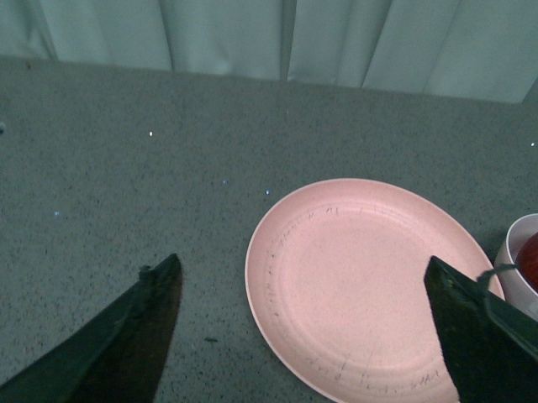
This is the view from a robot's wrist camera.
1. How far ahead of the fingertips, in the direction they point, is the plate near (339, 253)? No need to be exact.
7 inches
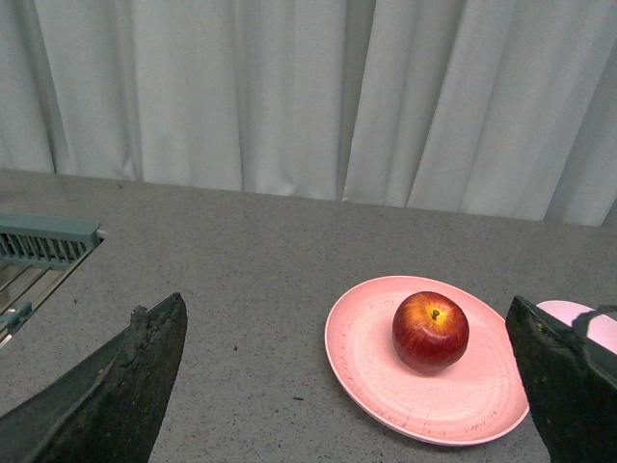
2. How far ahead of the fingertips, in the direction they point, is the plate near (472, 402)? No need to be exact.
7 inches
